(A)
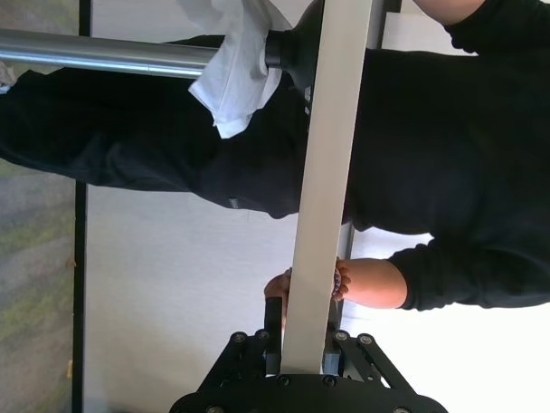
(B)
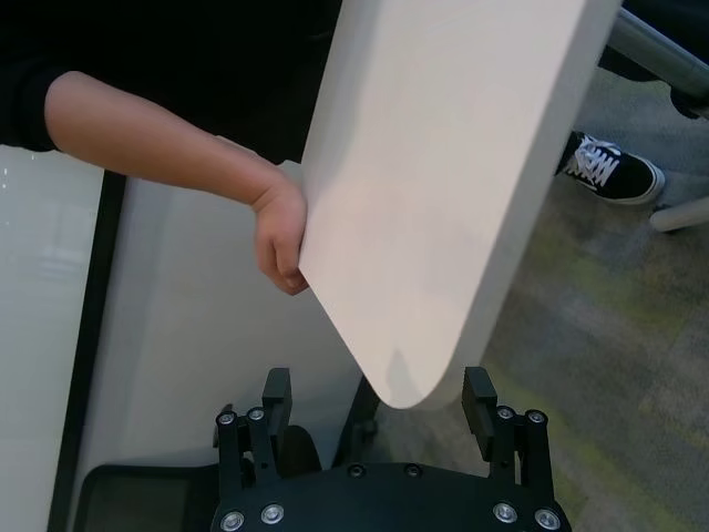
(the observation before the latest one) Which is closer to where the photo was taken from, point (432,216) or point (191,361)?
Point (432,216)
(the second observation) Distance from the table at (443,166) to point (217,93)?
0.43 m
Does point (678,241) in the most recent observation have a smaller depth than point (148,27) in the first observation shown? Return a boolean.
True
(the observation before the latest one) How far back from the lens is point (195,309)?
1.31 m
